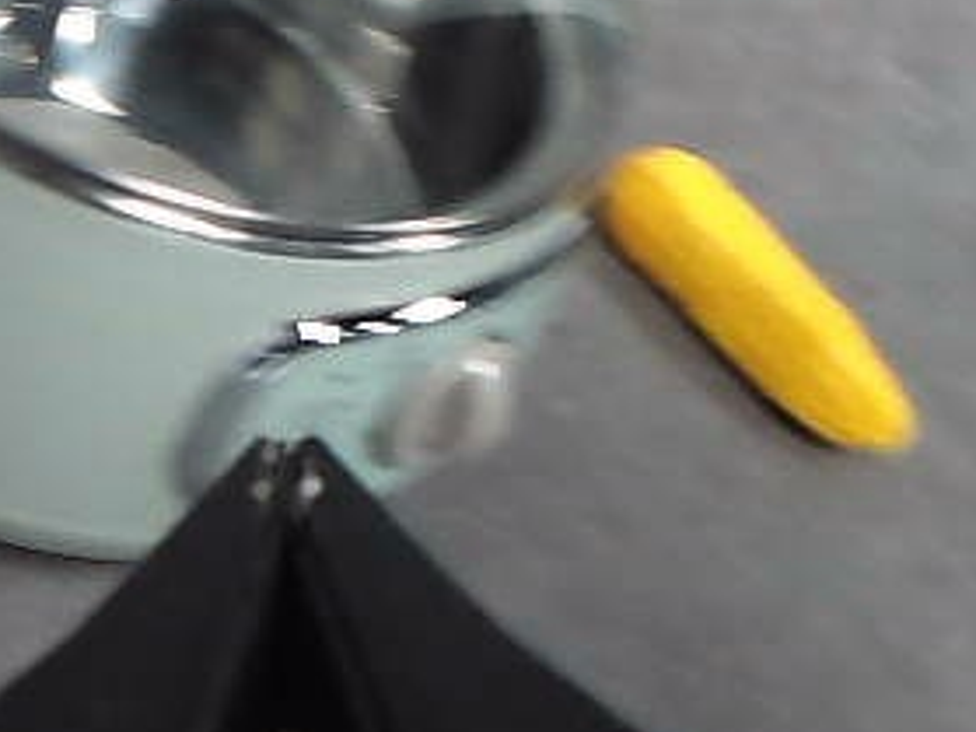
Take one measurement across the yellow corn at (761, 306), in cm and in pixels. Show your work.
Real size ≈ 4.3 cm
Edges: (719, 349), (806, 262)
Apparent size = √((806 − 719)² + (349 − 262)²) = 123 px
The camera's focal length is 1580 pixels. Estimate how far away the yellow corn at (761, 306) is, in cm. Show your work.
Depth = focal length × real size / apparent size = 1580 × 4.3 / 123 = 55.2 cm
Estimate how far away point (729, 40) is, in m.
0.734
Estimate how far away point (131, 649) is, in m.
0.094
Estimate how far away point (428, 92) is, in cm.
48.9
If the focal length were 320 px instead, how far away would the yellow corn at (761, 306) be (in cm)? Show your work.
Depth = focal length × real size / apparent size = 320 × 4.3 / 123 = 11.2 cm
